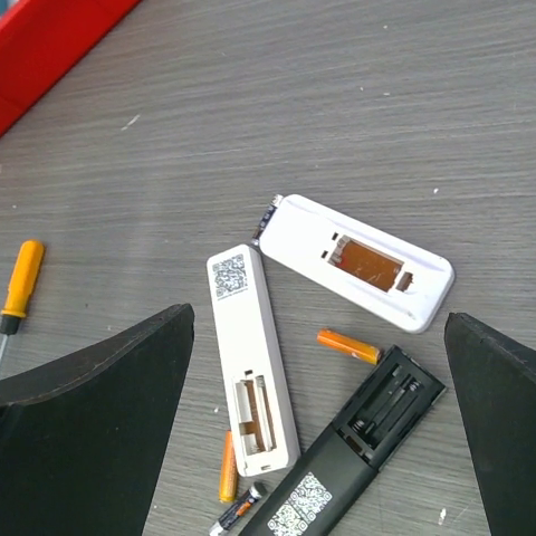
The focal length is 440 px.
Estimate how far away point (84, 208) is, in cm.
41.1
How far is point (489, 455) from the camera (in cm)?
11.1
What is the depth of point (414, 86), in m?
0.318
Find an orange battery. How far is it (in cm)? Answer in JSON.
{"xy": [327, 337], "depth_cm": 27.6}
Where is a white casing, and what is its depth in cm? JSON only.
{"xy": [248, 343], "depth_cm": 28.3}
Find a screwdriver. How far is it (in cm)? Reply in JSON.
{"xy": [22, 284], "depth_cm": 39.3}
